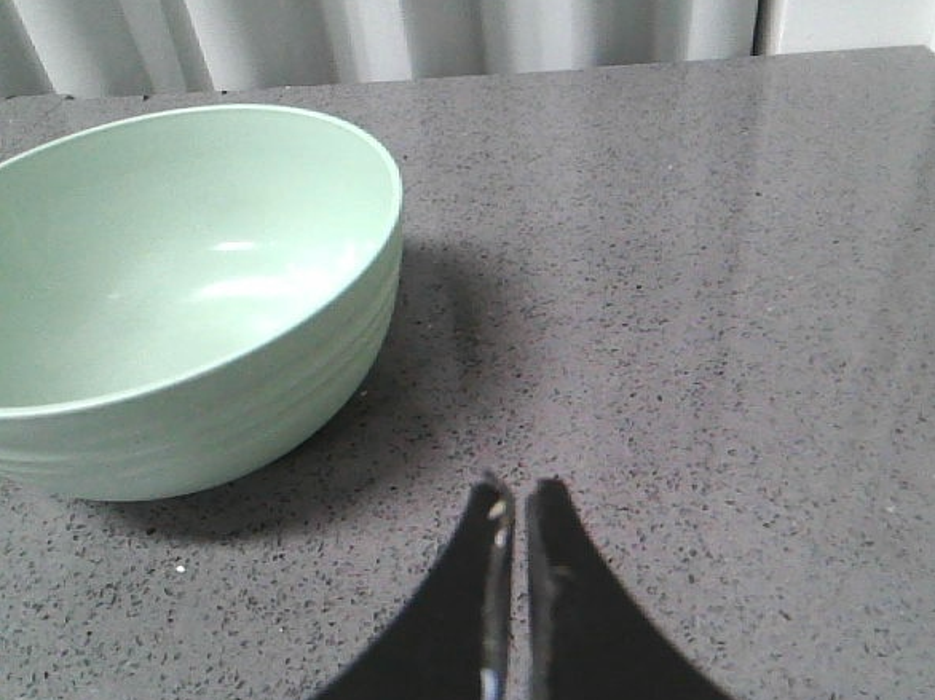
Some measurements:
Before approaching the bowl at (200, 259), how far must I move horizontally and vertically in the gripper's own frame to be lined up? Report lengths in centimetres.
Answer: 15.1 centimetres to the left / 3.6 centimetres down.
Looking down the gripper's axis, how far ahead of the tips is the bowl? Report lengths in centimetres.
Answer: 27.8 centimetres.
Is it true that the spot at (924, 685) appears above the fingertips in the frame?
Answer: No.
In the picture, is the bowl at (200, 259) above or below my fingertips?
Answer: Above.
